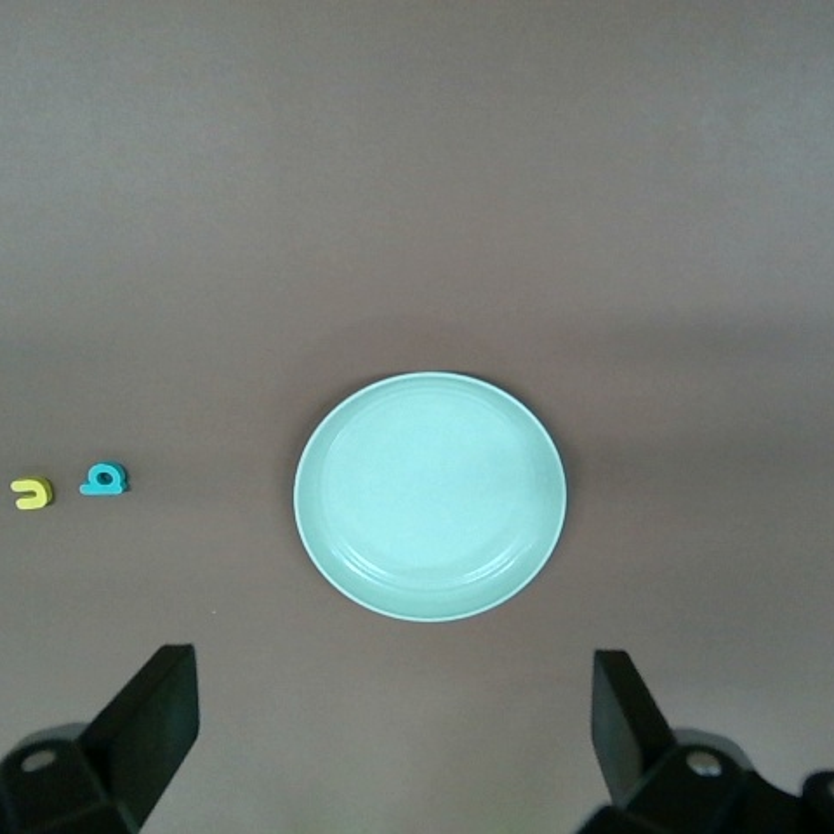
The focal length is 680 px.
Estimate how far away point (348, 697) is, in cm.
56.9
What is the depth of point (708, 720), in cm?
58.0
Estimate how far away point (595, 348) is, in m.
0.484
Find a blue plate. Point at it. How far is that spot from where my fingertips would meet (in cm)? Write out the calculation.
Where the fingertips would meet: pixel (401, 664), depth ≈ 16.4 cm
Blue plate: pixel (431, 476), depth ≈ 50.7 cm
Ahead = object depth - fingertip depth = 50.7 - 16.4 = 34.3 cm
Right of the fingertips ≈ 0.0 cm
Down from the fingertips ≈ -1.7 cm
Straight-line distance = √(ahead² + right² + down²) = √(34.3² + 0.0² + (-1.7)²) = 34.3 cm
